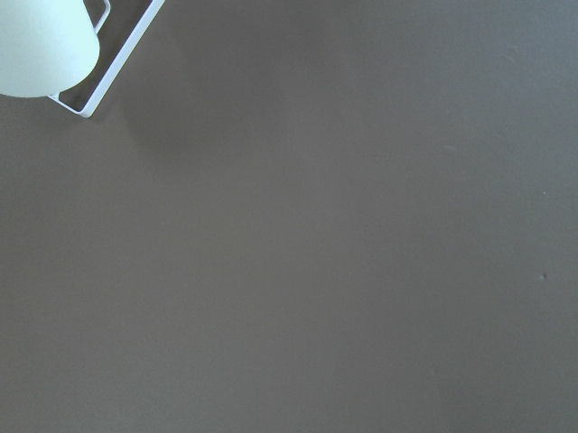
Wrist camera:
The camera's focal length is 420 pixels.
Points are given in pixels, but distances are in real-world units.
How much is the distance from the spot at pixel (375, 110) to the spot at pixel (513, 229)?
15.3 cm

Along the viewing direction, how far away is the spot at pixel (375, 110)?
Roughly 34.5 cm from the viewpoint.

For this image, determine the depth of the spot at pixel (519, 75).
Approximately 34.9 cm.

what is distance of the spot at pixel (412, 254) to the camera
Close to 34.8 cm.

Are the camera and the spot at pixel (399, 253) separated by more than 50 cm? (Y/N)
N

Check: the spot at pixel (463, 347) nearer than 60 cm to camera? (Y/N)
Y

